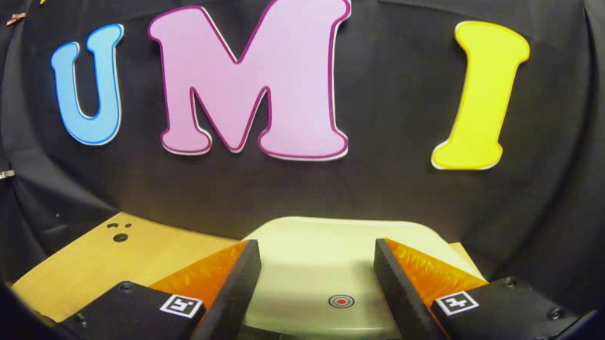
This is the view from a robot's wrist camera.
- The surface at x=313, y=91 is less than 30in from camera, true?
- Yes.
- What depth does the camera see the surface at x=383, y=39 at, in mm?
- Roughly 296mm.
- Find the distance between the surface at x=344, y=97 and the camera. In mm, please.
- Roughly 351mm.
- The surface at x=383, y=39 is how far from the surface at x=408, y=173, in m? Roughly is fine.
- Roughly 0.26m.
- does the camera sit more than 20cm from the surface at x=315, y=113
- Yes.
